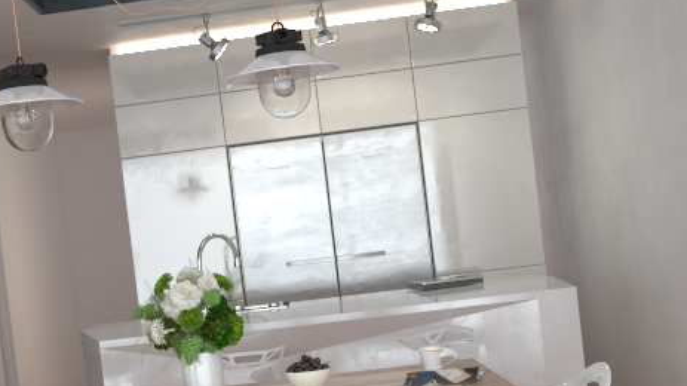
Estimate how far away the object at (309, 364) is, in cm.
411.5
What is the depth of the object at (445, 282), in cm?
649.3
